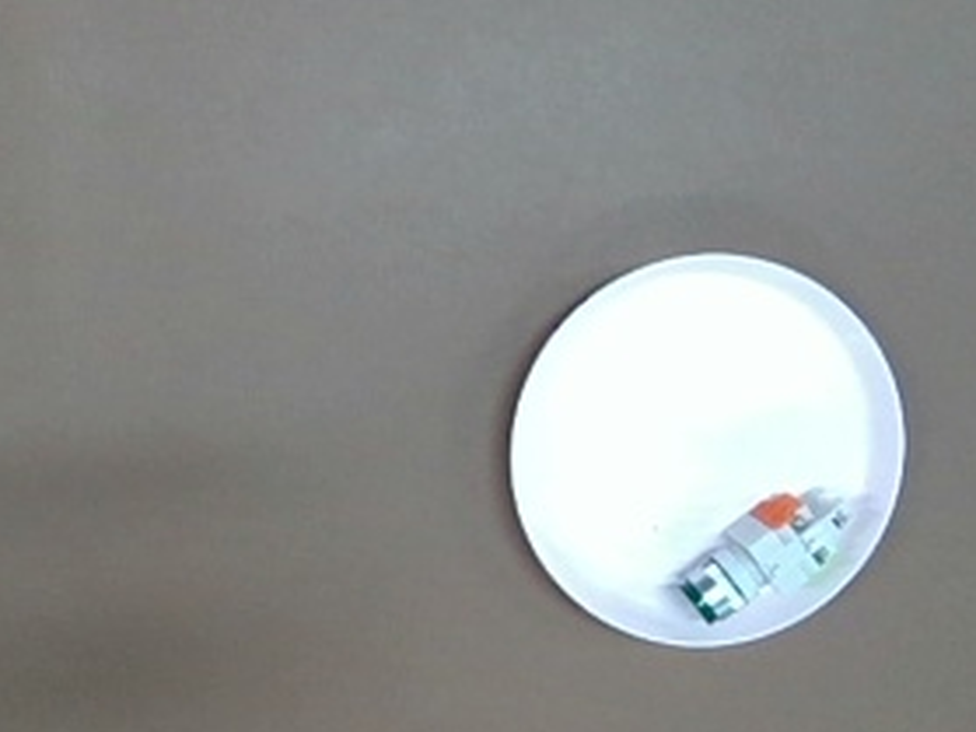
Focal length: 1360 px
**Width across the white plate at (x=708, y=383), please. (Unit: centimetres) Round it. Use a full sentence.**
The width across the white plate at (x=708, y=383) works out to 19 cm.

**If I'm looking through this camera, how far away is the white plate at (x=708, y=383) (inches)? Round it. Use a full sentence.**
Seen from the camera, the white plate at (x=708, y=383) lies at a depth of 25 in.

